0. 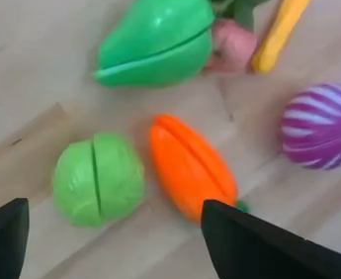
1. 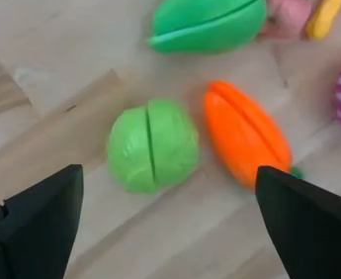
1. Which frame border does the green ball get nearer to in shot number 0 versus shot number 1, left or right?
left
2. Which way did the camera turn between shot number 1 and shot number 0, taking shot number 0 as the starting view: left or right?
left
